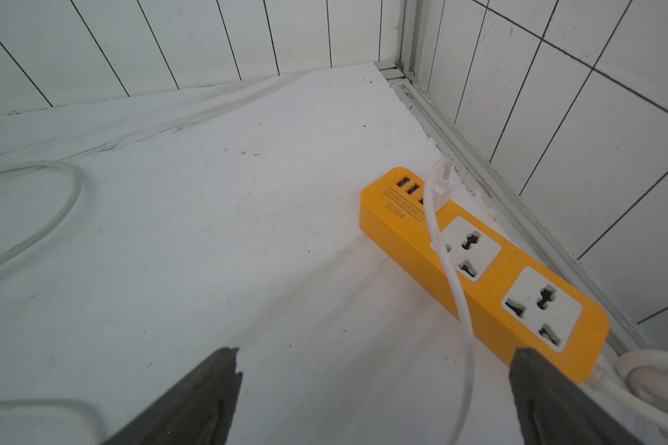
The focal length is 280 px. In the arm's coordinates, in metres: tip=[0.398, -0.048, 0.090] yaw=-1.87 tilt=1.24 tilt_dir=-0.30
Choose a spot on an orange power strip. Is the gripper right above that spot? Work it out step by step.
Orange power strip: at (478, 273)
Where the gripper would land: (373, 412)
Offset right in the picture: about 0.060 m
Offset up in the picture: about 0.059 m
Picture right, in the arm's axes = (cos(yaw), sin(yaw)) = (cos(-1.87), sin(-1.87)) = (-0.295, -0.956)
Picture up, in the arm's axes = (-sin(yaw), cos(yaw)) = (0.956, -0.295)
Move = offset right * picture right + offset up * picture up = 0.060 * (-0.295, -0.956) + 0.059 * (0.956, -0.295) = (0.039, -0.075) m
New position = tip + move = (0.398, -0.048) + (0.039, -0.075) = (0.437, -0.123) m
Distance to move = sqrt(0.039^2 + (-0.075)^2) = 0.085 m
Lined up (within 0.02 m)? 0.085 >= 0.02, so no
